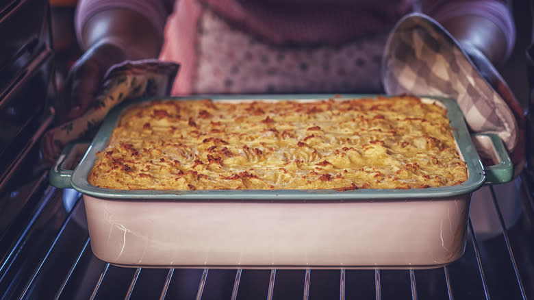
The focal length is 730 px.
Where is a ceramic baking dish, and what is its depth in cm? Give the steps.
Position in the image: (283, 218)
Edge pixels: (87, 221), (509, 180)
Size in pixels = √((509 - 87)² + (221 - 180)²) = 424 px
Physical size ≈ 32.5 cm
Depth = focal length · physical size / size in pixels = 730 · 32.5 / 424 = 56.0 cm
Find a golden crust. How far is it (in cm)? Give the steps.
Position in the image: (280, 145)
Edge pixels: (99, 153), (455, 145)
Size in pixels = √((455 - 99)² + (153 - 145)²) = 356 px
Physical size ≈ 31.4 cm
Depth = focal length · physical size / size in pixels = 730 · 31.4 / 356 = 64.4 cm
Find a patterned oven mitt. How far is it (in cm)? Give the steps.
Position in the image: (453, 79)
Edge pixels: (391, 31), (523, 136)
Size in pixels = √((523 - 391)² + (136 - 31)²) = 169 px
Physical size ≈ 16.6 cm
Depth = focal length · physical size / size in pixels = 730 · 16.6 / 169 = 71.7 cm
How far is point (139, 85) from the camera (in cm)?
74.4
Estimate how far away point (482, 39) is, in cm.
87.0
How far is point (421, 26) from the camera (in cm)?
74.4
